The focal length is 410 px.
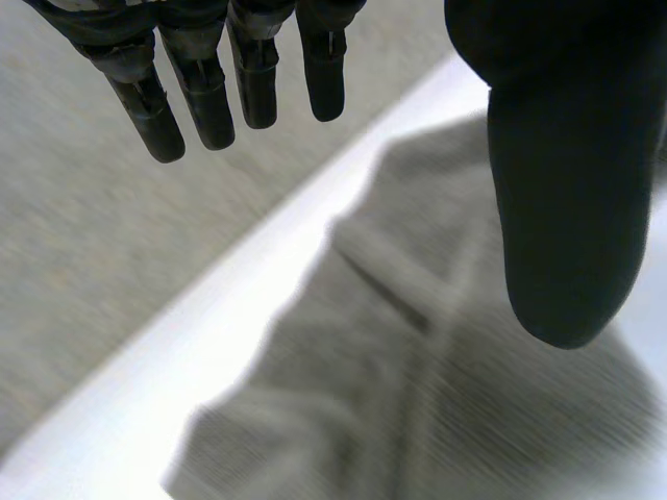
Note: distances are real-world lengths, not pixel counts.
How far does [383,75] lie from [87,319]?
70.6 centimetres

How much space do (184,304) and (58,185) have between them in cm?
25.3

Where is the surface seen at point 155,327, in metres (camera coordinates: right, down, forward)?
(-0.287, 0.119, 0.655)

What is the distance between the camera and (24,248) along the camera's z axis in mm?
582

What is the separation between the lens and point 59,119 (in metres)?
0.589

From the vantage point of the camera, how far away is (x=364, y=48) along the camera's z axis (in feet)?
2.654

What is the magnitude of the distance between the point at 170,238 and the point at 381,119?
1.576 ft

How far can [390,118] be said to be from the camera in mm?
806

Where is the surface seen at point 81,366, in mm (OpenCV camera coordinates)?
(-396, 177, 636)

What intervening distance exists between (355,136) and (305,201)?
0.692ft

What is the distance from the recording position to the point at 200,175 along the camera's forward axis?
2.284ft

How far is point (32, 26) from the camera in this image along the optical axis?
1.842ft

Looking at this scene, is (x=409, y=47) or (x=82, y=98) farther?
(x=409, y=47)

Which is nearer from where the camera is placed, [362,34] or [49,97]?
[49,97]

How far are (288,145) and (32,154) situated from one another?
0.396 meters

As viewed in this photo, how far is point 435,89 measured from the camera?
31.14 inches

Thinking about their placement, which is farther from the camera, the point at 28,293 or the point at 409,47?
the point at 409,47

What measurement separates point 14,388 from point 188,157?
1.416 ft

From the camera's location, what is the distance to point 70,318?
2.037 ft

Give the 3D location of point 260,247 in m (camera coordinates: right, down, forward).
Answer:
(-0.121, -0.010, 0.668)

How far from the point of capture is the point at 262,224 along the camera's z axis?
2.499 feet
